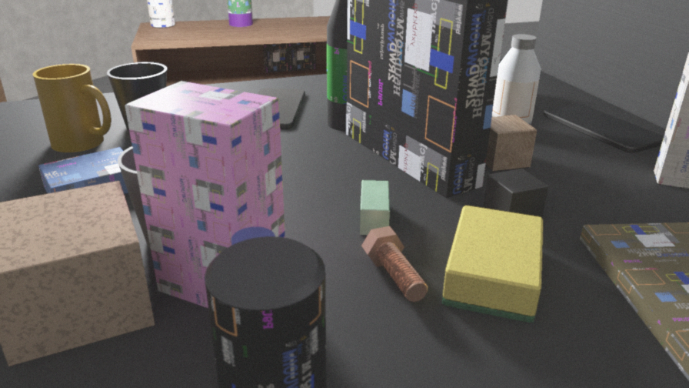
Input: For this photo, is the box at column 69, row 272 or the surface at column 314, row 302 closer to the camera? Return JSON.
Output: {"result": "surface at column 314, row 302"}
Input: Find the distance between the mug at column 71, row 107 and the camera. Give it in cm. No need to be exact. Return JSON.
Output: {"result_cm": 71}
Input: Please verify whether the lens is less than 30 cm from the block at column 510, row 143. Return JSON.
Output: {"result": false}
